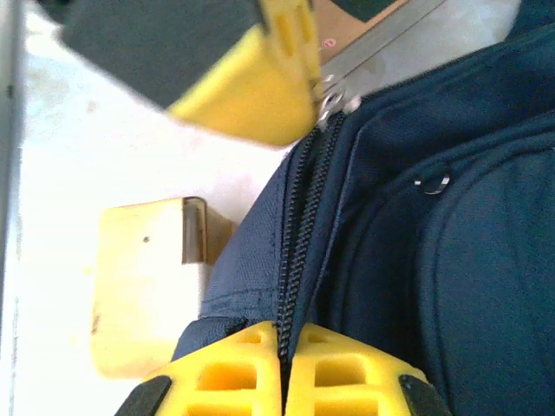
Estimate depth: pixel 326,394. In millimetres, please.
Estimated at 58 millimetres.
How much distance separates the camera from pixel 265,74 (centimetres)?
Estimated at 7.9 centimetres.
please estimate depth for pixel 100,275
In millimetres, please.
161 millimetres, roughly.
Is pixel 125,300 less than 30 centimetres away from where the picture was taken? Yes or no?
yes
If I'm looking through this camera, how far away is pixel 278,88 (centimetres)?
That's 8.5 centimetres.
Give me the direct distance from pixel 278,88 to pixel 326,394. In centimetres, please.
Looks like 6.8 centimetres.
